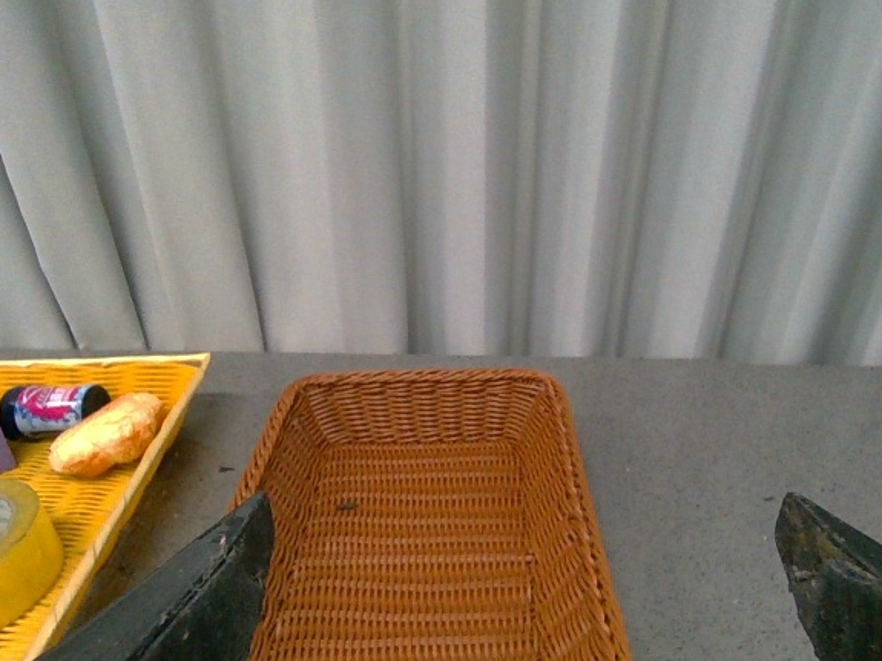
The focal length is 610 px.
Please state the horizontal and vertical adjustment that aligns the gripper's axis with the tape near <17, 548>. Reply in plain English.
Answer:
To line the gripper up with the tape near <17, 548> in its own frame, it should move 29.6 centimeters to the left and 22.5 centimeters down.
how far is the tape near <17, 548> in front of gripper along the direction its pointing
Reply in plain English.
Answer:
The forward distance from the fingertips along the tool axis to the tape near <17, 548> is 20.4 centimeters.
